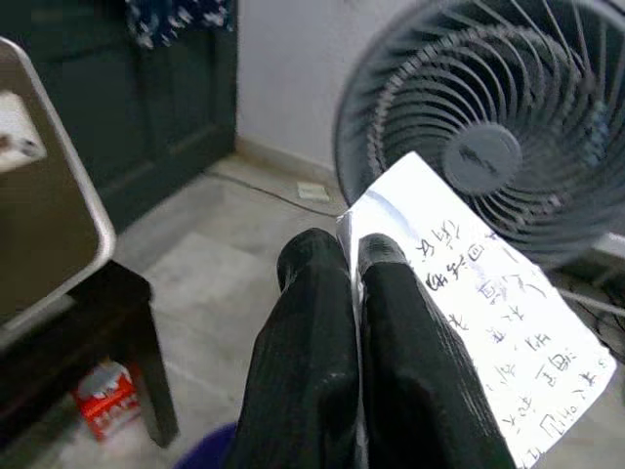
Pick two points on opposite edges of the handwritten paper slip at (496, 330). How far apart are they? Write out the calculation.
Real size ≈ 8.2 cm
Endpoints: (371, 185), (575, 421)
Apparent size = √((575 − 371)² + (421 − 185)²) = 312 px
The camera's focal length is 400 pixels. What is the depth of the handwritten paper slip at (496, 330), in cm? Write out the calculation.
Depth = focal length × real size ÷ apparent size = 400 × 8.2 ÷ 312 = 10.5 cm
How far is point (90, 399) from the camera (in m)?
0.69
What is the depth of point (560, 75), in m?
0.30
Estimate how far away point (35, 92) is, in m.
0.33
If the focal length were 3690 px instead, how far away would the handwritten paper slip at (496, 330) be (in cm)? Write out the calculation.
Depth = focal length × real size ÷ apparent size = 3690 × 8.2 ÷ 312 = 97.0 cm
